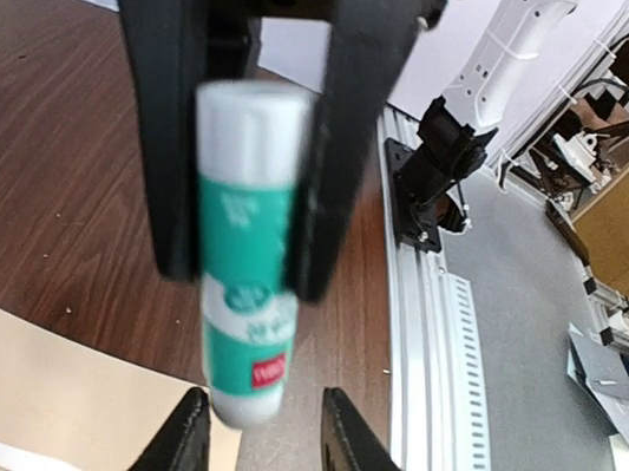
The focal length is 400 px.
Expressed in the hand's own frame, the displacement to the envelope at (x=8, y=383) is 167 mm left, 107 mm down and 73 mm forward.
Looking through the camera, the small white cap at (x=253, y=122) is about 55 mm away.
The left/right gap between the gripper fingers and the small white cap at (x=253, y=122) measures 2 mm left.
